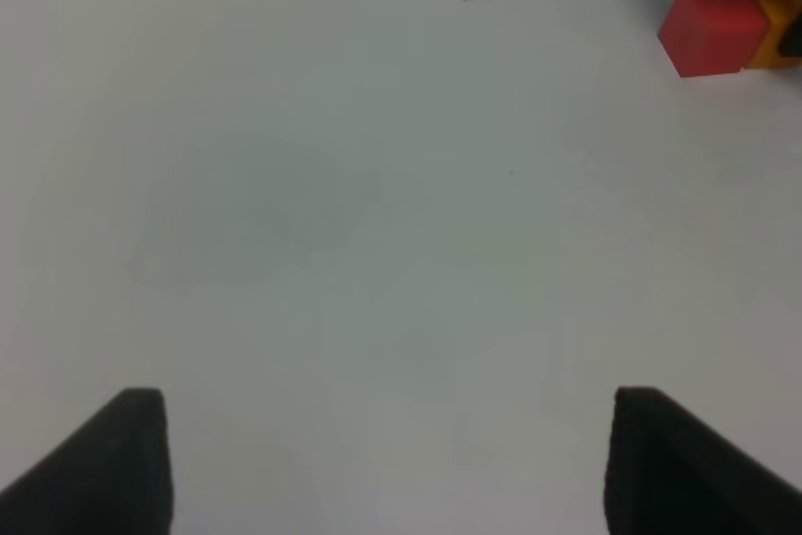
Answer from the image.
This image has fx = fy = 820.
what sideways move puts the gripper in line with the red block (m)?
0.191 metres right.
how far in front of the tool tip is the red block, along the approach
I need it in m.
0.370 metres.
